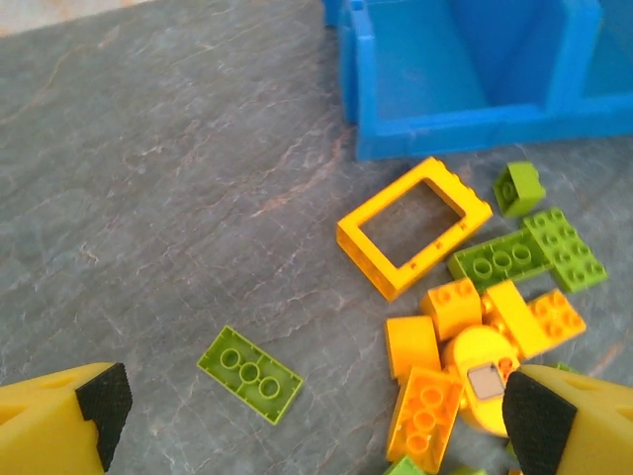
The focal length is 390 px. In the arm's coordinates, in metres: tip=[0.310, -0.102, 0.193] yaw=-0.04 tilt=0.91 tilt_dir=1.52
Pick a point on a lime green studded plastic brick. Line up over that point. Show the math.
Lime green studded plastic brick: pixel (233, 361)
Going straight down, the gripper lands at: (315, 414)
Offset right in the picture ≈ -0.053 m
Offset up in the picture ≈ 0.031 m
Picture right, in the arm's axes = (cos(yaw), sin(yaw)) = (cos(-0.04), sin(-0.04)) = (0.999, -0.040)
Picture up, in the arm's axes = (-sin(yaw), cos(yaw)) = (0.040, 0.999)
Move = offset right × picture right + offset up × picture up = -0.053 × (0.999, -0.040) + 0.031 × (0.040, 0.999) = (-0.052, 0.033) m
Target = tip + move = (0.310, -0.102) + (-0.052, 0.033) = (0.258, -0.069) m
Distance to move = √((-0.052)² + 0.033²) = 0.062 m
Already lined up (within 0.02 m)? 0.062 ≥ 0.02, so no
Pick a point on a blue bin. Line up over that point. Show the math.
Blue bin: pixel (442, 76)
Going straight down, the gripper lands at: (315, 414)
Offset right in the picture ≈ 0.126 m
Offset up in the picture ≈ 0.301 m
Picture right, in the arm's axes = (cos(yaw), sin(yaw)) = (cos(-0.04), sin(-0.04)) = (0.999, -0.040)
Picture up, in the arm's axes = (-sin(yaw), cos(yaw)) = (0.040, 0.999)
Move = offset right × picture right + offset up × picture up = 0.126 × (0.999, -0.040) + 0.301 × (0.040, 0.999) = (0.138, 0.296) m
Target = tip + move = (0.310, -0.102) + (0.138, 0.296) = (0.448, 0.194) m
Distance to move = √(0.138² + 0.296²) = 0.327 m
Already lined up (within 0.02 m)? 0.327 ≥ 0.02, so no
